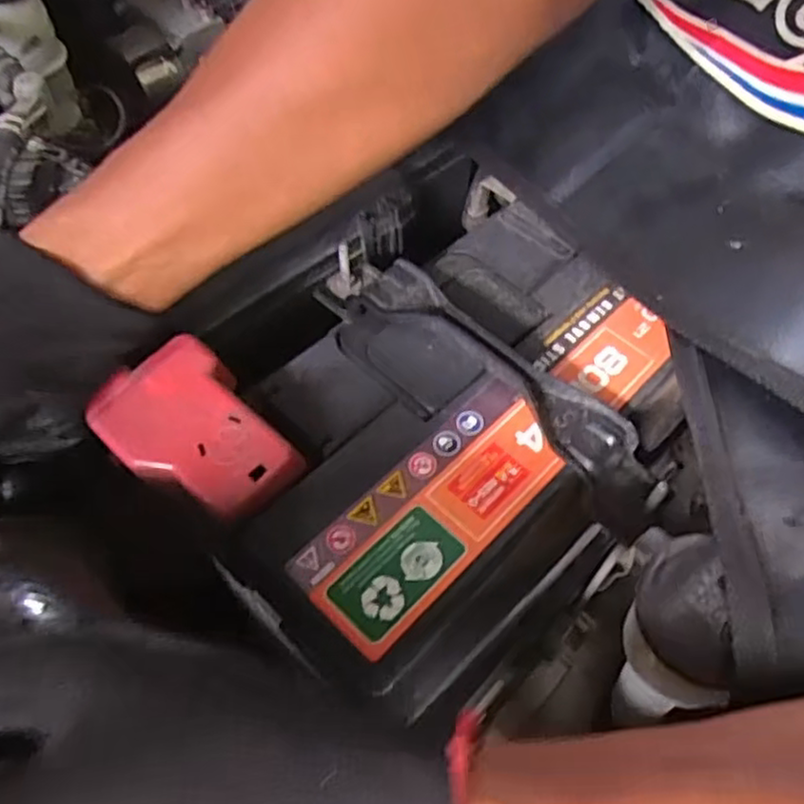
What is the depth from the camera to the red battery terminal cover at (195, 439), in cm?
31.7
